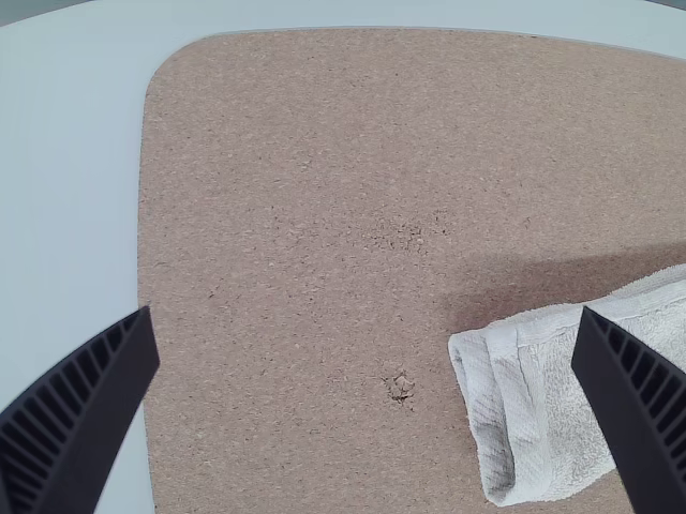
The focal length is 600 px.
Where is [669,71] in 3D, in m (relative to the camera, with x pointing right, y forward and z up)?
(0.198, 0.322, 0.130)

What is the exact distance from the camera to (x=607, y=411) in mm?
112

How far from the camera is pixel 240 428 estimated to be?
254mm

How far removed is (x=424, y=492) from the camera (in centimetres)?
25.7

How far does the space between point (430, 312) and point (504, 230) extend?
56mm

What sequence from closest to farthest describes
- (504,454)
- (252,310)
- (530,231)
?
1. (504,454)
2. (252,310)
3. (530,231)

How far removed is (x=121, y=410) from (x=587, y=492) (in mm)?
243

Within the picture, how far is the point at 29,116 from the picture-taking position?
272 millimetres

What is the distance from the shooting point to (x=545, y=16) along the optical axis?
318mm

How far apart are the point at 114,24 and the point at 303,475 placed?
268mm

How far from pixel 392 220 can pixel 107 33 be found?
19.9 centimetres

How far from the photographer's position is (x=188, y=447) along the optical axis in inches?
9.83

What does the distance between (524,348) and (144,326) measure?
0.161 meters

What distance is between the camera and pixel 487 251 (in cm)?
28.2

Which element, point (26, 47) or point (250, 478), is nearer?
point (250, 478)

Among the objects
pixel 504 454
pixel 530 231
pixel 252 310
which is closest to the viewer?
pixel 504 454

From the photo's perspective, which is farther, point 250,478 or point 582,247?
point 582,247

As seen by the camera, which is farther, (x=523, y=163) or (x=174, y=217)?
(x=523, y=163)

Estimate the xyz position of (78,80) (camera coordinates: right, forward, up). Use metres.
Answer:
(-0.164, 0.279, 0.105)

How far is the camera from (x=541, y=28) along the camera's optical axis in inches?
12.44

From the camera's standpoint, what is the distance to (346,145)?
0.285 m

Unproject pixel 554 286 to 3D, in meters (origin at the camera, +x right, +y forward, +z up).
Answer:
(0.092, 0.282, -0.009)
